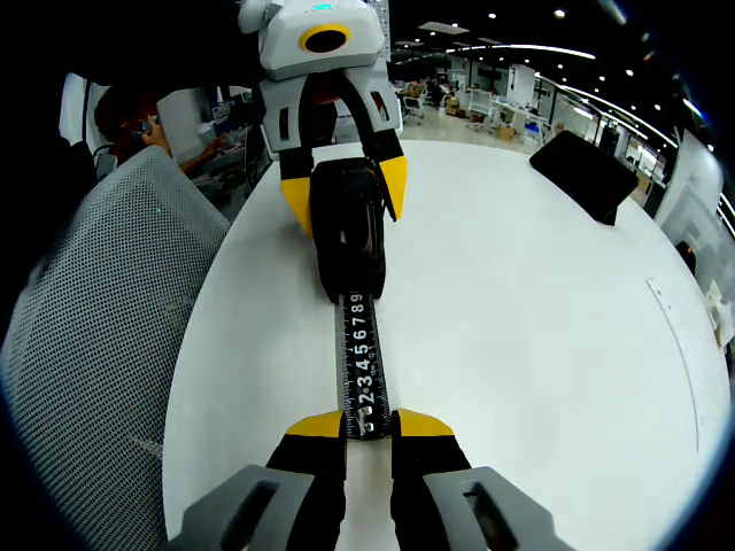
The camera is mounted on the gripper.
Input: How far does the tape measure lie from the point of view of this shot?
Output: 11.5 centimetres from the camera.
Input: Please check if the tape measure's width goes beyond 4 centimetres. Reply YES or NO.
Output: NO
